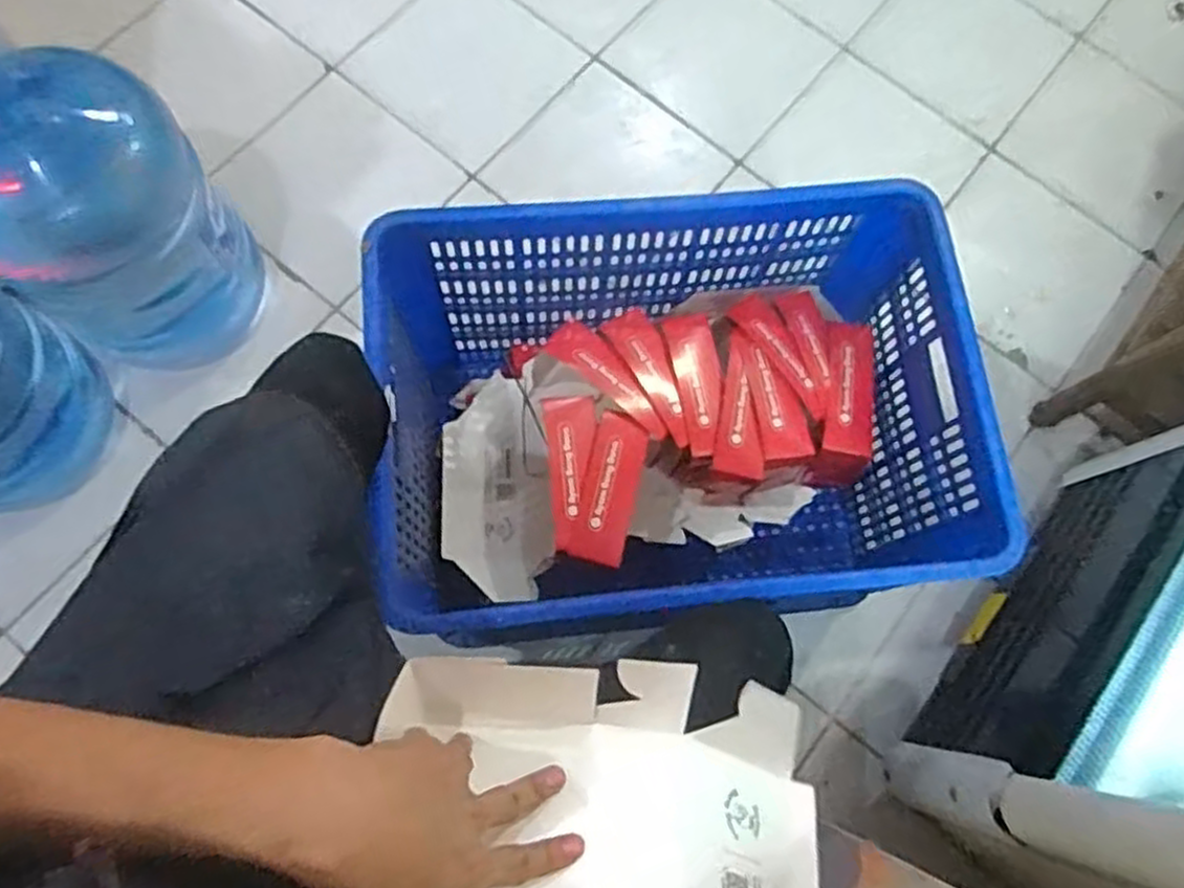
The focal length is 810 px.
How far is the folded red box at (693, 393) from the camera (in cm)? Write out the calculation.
Opposite edges: (675, 316), (709, 458)
Actual size ≈ 17.2 cm
Apparent size = √((709 − 675)² + (458 − 316)²) = 146 px
Distance = focal length × actual size ÷ apparent size = 810 × 17.2 ÷ 146 = 95.4 cm
